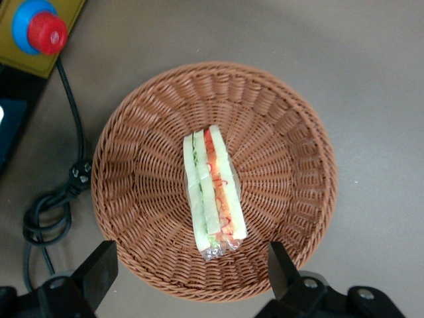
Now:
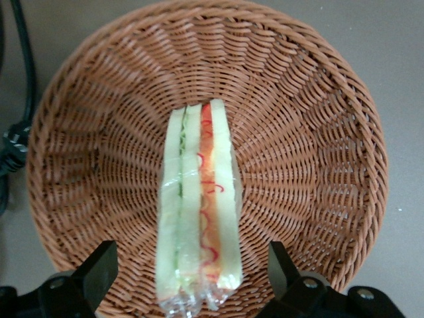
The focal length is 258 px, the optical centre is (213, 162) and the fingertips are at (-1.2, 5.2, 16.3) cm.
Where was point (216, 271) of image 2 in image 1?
[231, 229]
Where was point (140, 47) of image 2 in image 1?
[157, 99]
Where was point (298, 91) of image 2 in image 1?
[267, 111]
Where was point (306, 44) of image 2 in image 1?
[265, 83]
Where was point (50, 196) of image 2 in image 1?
[108, 208]
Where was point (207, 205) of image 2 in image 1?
[219, 193]
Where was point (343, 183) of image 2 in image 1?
[308, 168]
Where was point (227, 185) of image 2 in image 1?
[229, 180]
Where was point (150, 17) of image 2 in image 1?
[163, 81]
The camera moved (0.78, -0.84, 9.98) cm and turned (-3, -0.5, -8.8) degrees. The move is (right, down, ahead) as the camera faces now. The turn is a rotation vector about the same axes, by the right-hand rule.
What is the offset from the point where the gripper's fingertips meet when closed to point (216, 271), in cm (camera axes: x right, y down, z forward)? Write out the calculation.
Same point in image 1: (231, 229)
Lens distortion: small
Without the rotation = (231, 229) rotated by (3, 0.5, 8.8) degrees = (224, 217)
Disparity in y = 217 - 271 = -54 px
Pixels from centre = 217 - 162 = 55 px
Depth = (focal length * move down - pixels from centre * move ahead) / disparity = (258 * (-0.84) - 55 * 9.98) / (-54) = (-216.72 - 548.9) / (-54) = -765.62 / (-54) = 14.2 cm
Right of the camera = (x - centre x) * depth / focal length = (216 - 213) * 14.2 / 258 = 0.2 cm
Down from the camera = (y - centre y) * depth / focal length = (271 - 162) * 14.2 / 258 = 6.0 cm
Offset = (right, down, depth) - fingertips = (0.2, 6.0, 14.2) - (-1.2, 5.2, 16.3) = (1.4, 0.8, -2.1) cm
Is that point where the fingertips would close? yes
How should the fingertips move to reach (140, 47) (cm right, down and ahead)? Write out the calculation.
Same point in image 1: (157, 99)
Lens distortion: small
Without the rotation = (157, 99) rotated by (3, 0.5, 8.8) degrees = (170, 77)
Disparity in x = 170 - 140 = 30 px
Pixels from centre = 170 - 213 = -43 px
Depth = (focal length * move right - pixels from centre * move ahead) / disparity = (258 * 0.78 - (-43) * 9.98) / 30 = (201.24 - (-429.14)) / 30 = 630.38 / 30 = 21.0 cm
Right of the camera: about -6.0 cm
Down from the camera: about -9.5 cm
Offset = (right, down, depth) - fingertips = (-6.0, -9.5, 21.0) - (-1.2, 5.2, 16.3) = (-4.8, -14.7, 4.7) cm
Is that point where the fingertips would close? no
